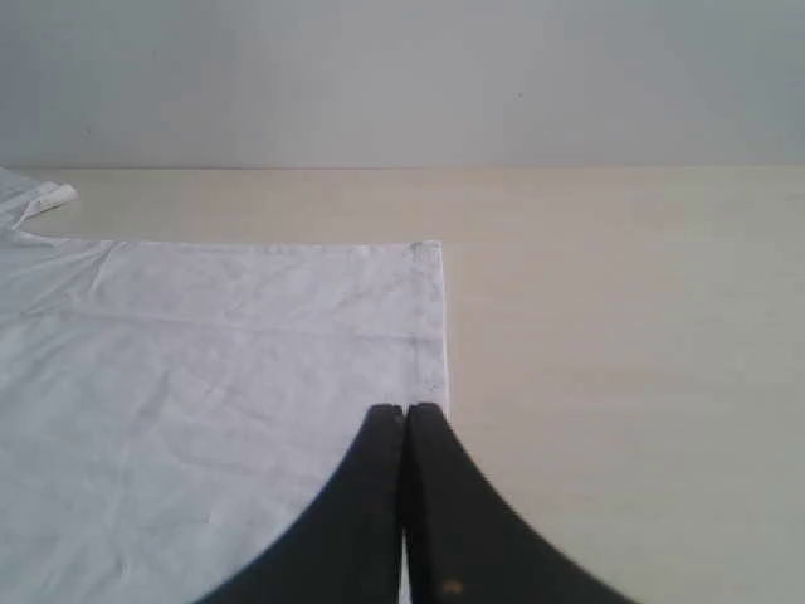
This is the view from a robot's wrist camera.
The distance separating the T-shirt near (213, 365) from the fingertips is 301 millimeters.
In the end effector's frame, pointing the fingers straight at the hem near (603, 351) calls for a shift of 135 millimeters to the right and 115 millimeters down.
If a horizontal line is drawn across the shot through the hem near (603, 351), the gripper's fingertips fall below it.
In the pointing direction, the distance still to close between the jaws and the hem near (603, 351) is 264 millimeters.
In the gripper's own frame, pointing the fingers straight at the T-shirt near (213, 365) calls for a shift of 118 millimeters to the left and 117 millimeters down.
